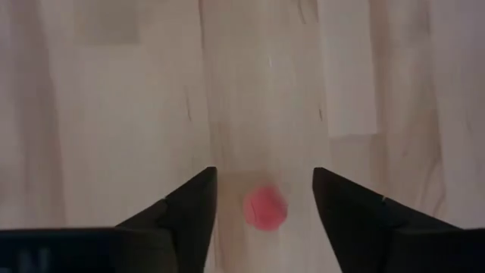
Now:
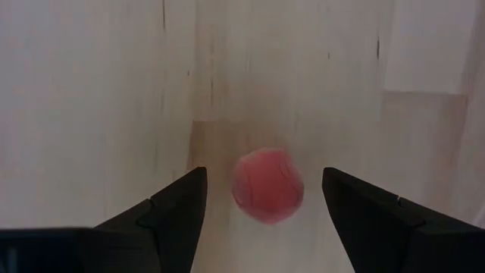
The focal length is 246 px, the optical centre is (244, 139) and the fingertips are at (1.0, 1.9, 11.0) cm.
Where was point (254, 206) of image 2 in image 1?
[257, 221]
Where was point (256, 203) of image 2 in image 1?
[258, 219]
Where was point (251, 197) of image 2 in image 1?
[255, 217]
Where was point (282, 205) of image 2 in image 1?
[274, 217]
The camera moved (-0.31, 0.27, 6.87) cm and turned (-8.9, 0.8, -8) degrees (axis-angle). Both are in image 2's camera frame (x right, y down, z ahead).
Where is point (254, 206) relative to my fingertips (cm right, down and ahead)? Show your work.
In image 1: (257, 221)
Lens distortion: small
Without the rotation = (257, 221) rotated by (8.9, -0.8, 8) degrees = (245, 181)
Parallax in y = 181 − 206 = -25 px
Pixels from centre = 181 − 139 = 42 px
Depth = (focal length × move down − pixels from centre × move ahead) / parallax = (246 × 0.27 − 42 × 6.87) / (-25) = (66.42 − 288.54) / (-25) = -222.12 / (-25) = 8.9 cm
Right of the camera = (x − centre x) × depth / focal length = (254 − 244) × 8.9 / 246 = 0.4 cm
Down from the camera = (y − centre y) × depth / focal length = (206 − 139) × 8.9 / 246 = 2.4 cm
Offset = (right, down, depth) − fingertips = (0.4, 2.4, 8.9) − (1.0, 1.9, 11.0) = (-0.6, 0.5, -2.1) cm
Between the fingers? yes
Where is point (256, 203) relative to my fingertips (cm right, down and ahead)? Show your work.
In image 1: (258, 219)
Lens distortion: small
Without the rotation = (258, 219) rotated by (8.9, -0.8, 8) degrees = (246, 179)
Parallax in y = 179 − 203 = -24 px
Pixels from centre = 179 − 139 = 40 px
Depth = (focal length × move down − pixels from centre × move ahead) / parallax = (246 × 0.27 − 40 × 6.87) / (-24) = (66.42 − 274.8) / (-24) = -208.38 / (-24) = 8.7 cm
Right of the camera = (x − centre x) × depth / focal length = (256 − 244) × 8.7 / 246 = 0.4 cm
Down from the camera = (y − centre y) × depth / focal length = (203 − 139) × 8.7 / 246 = 2.3 cm
Offset = (right, down, depth) − fingertips = (0.4, 2.3, 8.7) − (1.0, 1.9, 11.0) = (-0.6, 0.4, -2.3) cm
Between the fingers? yes
